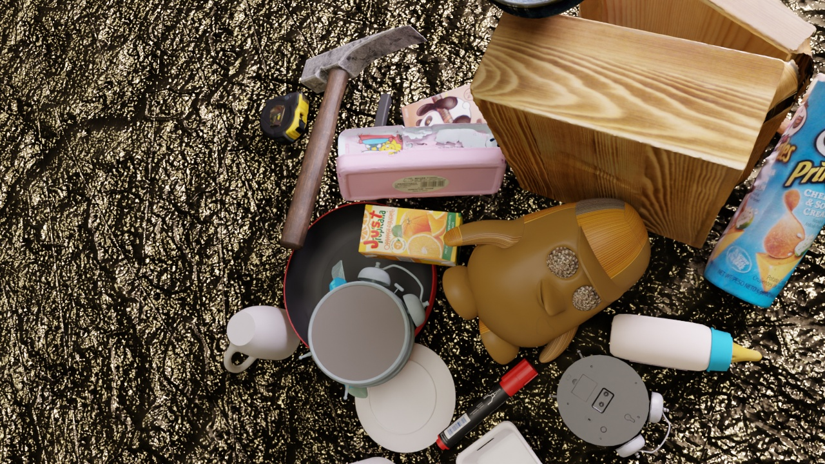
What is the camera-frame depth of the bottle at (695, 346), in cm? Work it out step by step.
Opposite edges: (610, 335), (761, 357)
Actual size parallel to the image plane ≈ 16.2 cm
Size in the image = √((761 − 610)² + (357 − 335)²) = 153 px
Focal length ≈ 590 px
Distance from the camera = focal length × actual size / size in the image = 590 × 16.2 / 153 = 62.5 cm
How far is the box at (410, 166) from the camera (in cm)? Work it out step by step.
Opposite edges: (336, 165), (504, 156)
Actual size parallel to the image plane ≈ 20.6 cm
Size in the image = √((504 − 336)² + (165 − 156)²) = 168 px
Distance from the camera = focal length × actual size / size in the image = 590 × 20.6 / 168 = 72.3 cm
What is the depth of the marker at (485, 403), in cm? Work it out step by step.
Opposite edges: (437, 445), (532, 365)
Actual size parallel to the image plane ≈ 14.6 cm
Size in the image = √((532 − 437)² + (445 − 365)²) = 124 px
Distance from the camera = focal length × actual size / size in the image = 590 × 14.6 / 124 = 69.5 cm
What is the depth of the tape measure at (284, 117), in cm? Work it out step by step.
Opposite edges: (291, 92), (291, 143)
Actual size parallel to the image plane ≈ 7.6 cm
Size in the image = 143 − 92 = 51 px
Distance from the camera = focal length × actual size / size in the image = 590 × 7.6 / 51 = 87.9 cm
